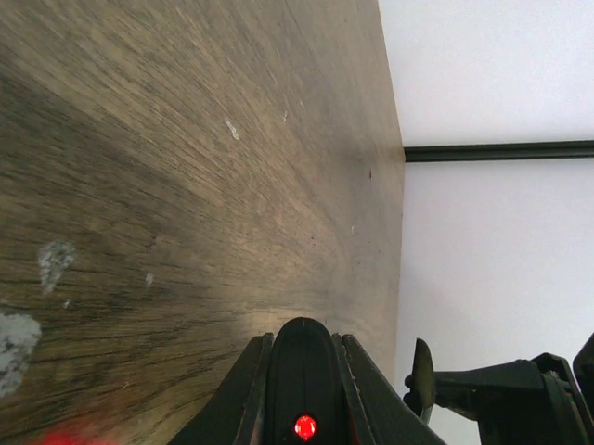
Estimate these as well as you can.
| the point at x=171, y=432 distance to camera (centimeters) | 9.7 |
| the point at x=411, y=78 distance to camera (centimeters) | 61.7 |
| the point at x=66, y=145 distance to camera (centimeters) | 6.7 |
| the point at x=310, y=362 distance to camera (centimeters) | 7.7 |
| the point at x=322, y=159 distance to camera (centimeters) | 22.4 |
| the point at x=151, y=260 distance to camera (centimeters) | 8.9 |
